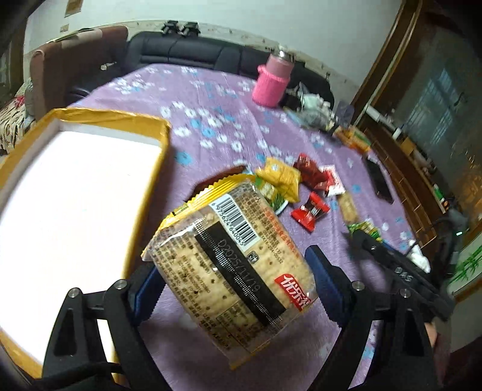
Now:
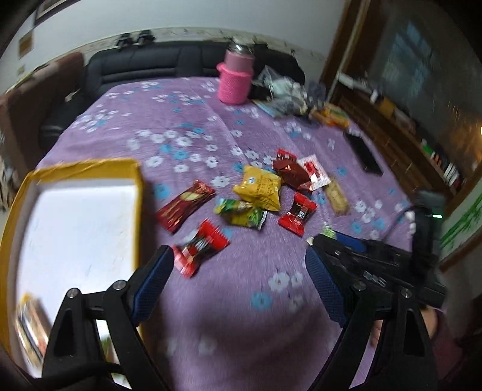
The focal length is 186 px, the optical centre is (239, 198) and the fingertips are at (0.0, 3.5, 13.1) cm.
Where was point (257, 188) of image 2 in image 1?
[279, 175]
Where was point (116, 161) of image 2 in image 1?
[149, 117]
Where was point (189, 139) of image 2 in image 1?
[219, 121]
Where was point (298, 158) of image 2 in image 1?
[318, 165]
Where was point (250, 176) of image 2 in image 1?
[273, 164]
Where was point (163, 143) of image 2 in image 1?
[195, 118]
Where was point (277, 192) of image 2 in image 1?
[297, 184]
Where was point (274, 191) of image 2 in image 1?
[295, 182]
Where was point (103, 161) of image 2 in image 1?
[136, 115]
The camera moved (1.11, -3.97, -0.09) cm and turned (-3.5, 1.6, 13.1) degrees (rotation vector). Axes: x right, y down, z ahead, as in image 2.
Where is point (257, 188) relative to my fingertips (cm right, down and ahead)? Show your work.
Same point in image 1: (279, 175)
Lens distortion: small
Without the rotation = (279, 175) rotated by (3.5, -1.6, -13.1) degrees = (266, 156)
Shift in y = 156 - 188 = -32 px
Pixels from centre = 156 - 198 = -42 px
Depth = (focal length × move down - pixels from centre × move ahead) / shift = (186 × (-3.97) - (-42) × (-0.09)) / (-32) = (-738.42 - 3.78) / (-32) = -742.2 / (-32) = 23.2 cm
Right of the camera = (x - centre x) × depth / focal length = (257 - 239) × 23.2 / 186 = 2.2 cm
Down from the camera = (y - centre y) × depth / focal length = (188 - 198) × 23.2 / 186 = -1.2 cm
From the fingertips = (right, down, depth) - fingertips = (2.2, -1.2, 23.2) - (0.0, 3.5, 13.1) = (2.2, -4.7, 10.1) cm
Between the fingers? no
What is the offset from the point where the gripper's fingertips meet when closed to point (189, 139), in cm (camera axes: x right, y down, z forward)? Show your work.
Same point in image 1: (219, 121)
Lens distortion: small
Without the rotation = (219, 121) rotated by (3.5, -1.6, -13.1) degrees = (194, 114)
Shift in y = 114 - 139 = -25 px
Pixels from centre = 114 - 198 = -84 px
Depth = (focal length × move down - pixels from centre × move ahead) / shift = (186 × (-3.97) - (-84) × (-0.09)) / (-25) = (-738.42 - 7.56) / (-25) = -745.98 / (-25) = 29.8 cm
Right of the camera ≈ -8.5 cm
Down from the camera ≈ -10.1 cm
From the fingertips = (right, down, depth) - fingertips = (-8.5, -10.1, 29.8) - (0.0, 3.5, 13.1) = (-8.5, -13.6, 16.7) cm
Between the fingers? no
